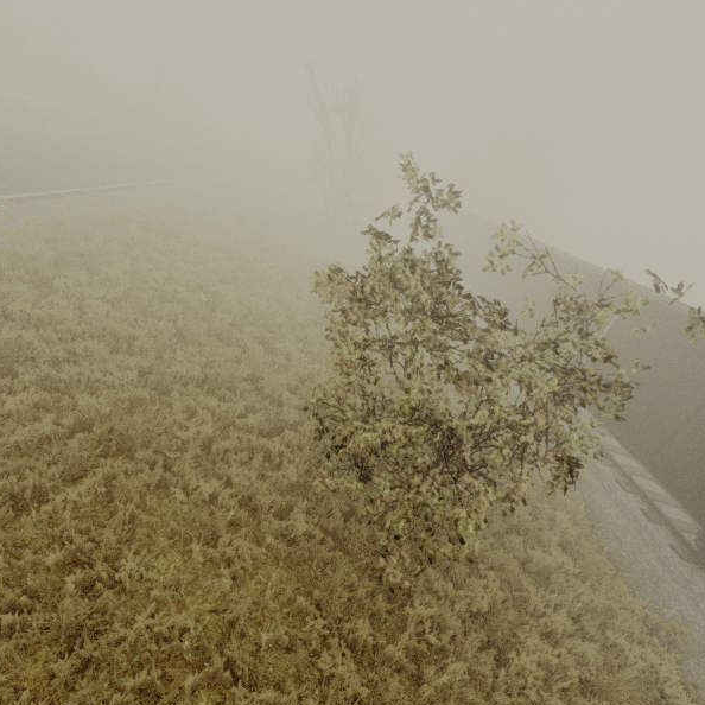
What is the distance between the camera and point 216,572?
546 cm

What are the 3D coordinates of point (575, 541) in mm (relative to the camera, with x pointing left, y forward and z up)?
(-4969, 8487, -4219)

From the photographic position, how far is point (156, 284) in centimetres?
1162

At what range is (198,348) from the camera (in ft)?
29.8

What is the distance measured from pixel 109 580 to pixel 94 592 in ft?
0.63

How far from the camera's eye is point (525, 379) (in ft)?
14.8

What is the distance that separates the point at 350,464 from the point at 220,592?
3124 mm

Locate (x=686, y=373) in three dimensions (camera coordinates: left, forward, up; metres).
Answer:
(-8.46, 9.57, -0.52)

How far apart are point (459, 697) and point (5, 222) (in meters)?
16.0

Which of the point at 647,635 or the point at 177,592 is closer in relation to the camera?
the point at 177,592

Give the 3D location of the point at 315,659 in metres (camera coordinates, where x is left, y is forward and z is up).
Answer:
(0.46, 4.76, -3.81)

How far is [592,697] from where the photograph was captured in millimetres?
5650

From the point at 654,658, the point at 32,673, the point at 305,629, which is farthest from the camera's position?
the point at 654,658

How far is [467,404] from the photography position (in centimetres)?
609

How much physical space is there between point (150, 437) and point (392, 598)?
505 centimetres

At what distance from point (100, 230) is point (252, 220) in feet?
32.6

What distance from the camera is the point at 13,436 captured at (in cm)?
530

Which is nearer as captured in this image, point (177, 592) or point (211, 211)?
point (177, 592)

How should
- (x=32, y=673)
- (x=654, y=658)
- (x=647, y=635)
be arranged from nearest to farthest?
(x=32, y=673), (x=654, y=658), (x=647, y=635)

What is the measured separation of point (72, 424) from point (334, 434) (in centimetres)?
450

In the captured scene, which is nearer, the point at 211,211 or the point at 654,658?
the point at 654,658
